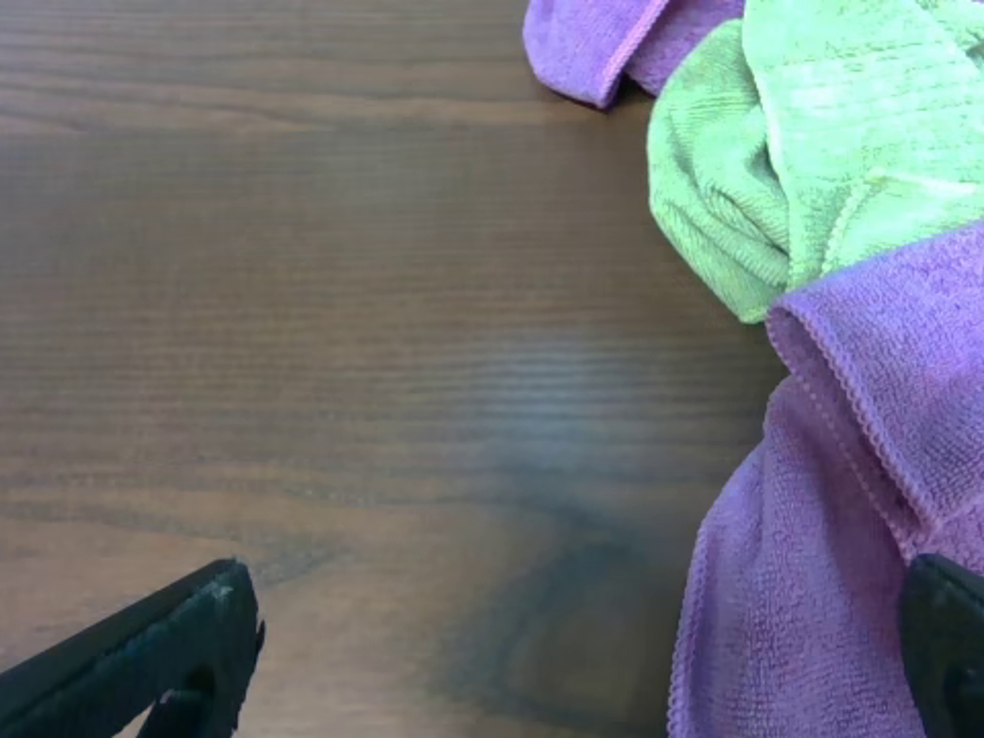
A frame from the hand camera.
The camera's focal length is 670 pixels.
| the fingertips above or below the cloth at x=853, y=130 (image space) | Below |
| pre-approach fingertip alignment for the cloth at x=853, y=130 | Right 9.2 centimetres and up 5.2 centimetres |
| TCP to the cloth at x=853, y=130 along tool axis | 15.6 centimetres |
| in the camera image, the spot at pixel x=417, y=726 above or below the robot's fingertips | Below |
